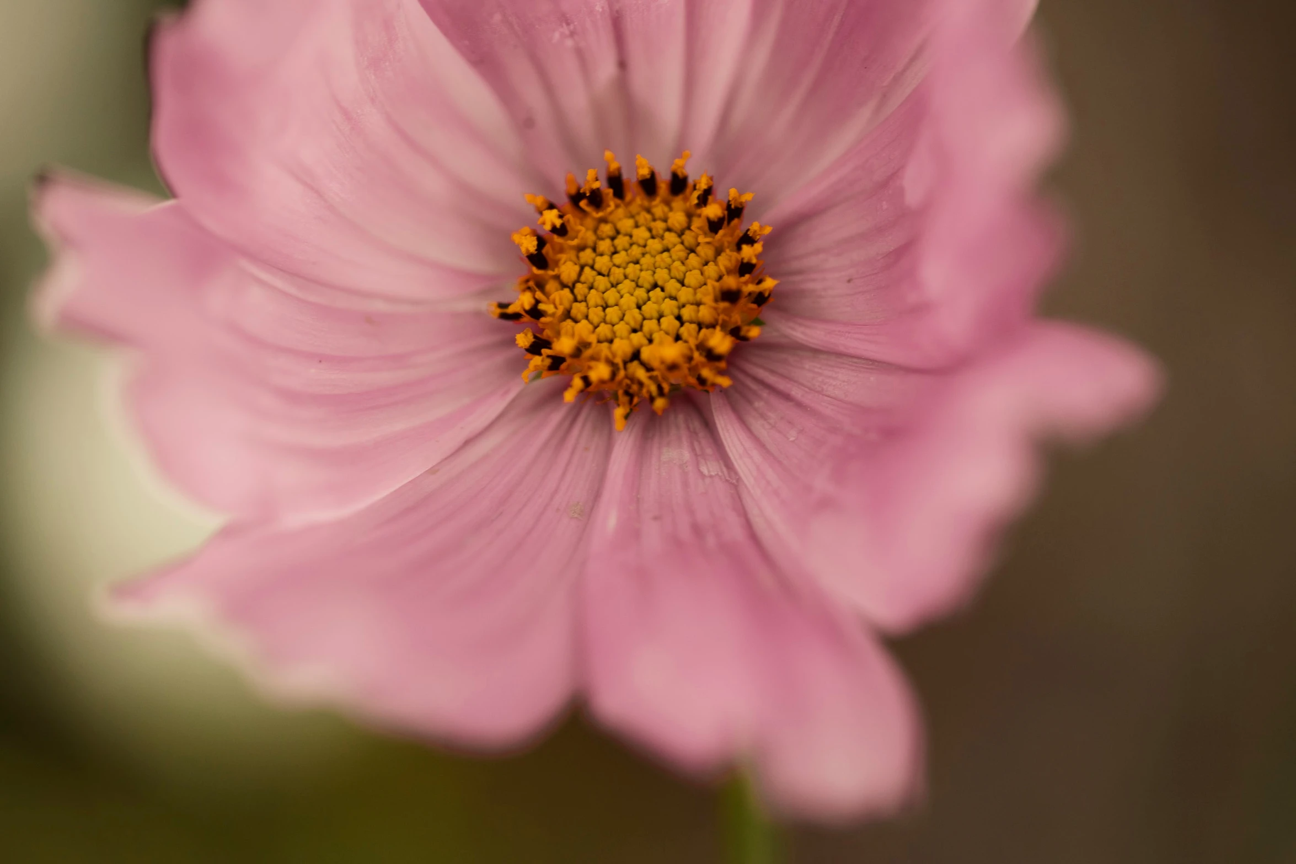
(1) Does the yellow ring of florets at pixel (639, 285) measure less than 0.03 metres from side to side?
A. No
B. Yes
Solution: B.
